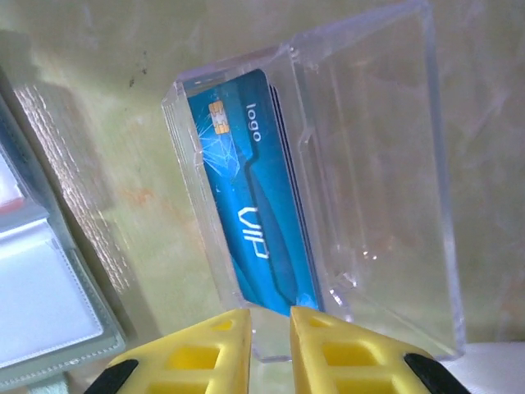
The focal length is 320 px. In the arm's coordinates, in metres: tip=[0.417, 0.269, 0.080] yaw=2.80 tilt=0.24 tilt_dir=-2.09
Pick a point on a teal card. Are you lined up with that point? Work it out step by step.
Teal card: at (250, 193)
Spot straight below the gripper: (266, 279)
Offset right in the image ~ -0.005 m
Offset up in the image ~ 0.034 m
Image right, in the arm's axes = (cos(yaw), sin(yaw)) = (cos(2.80), sin(2.80)) = (-0.942, 0.335)
Image up, in the arm's axes = (-sin(yaw), cos(yaw)) = (-0.335, -0.942)
Move = offset right * image right + offset up * image up = -0.005 * (-0.942, 0.335) + 0.034 * (-0.335, -0.942) = (-0.007, -0.034) m
New position = tip + move = (0.417, 0.269) + (-0.007, -0.034) = (0.410, 0.235) m
Length of the move = sqrt((-0.007)**2 + (-0.034)**2) = 0.035 m
Lined up (within 0.02 m)? 0.035 >= 0.02, so no
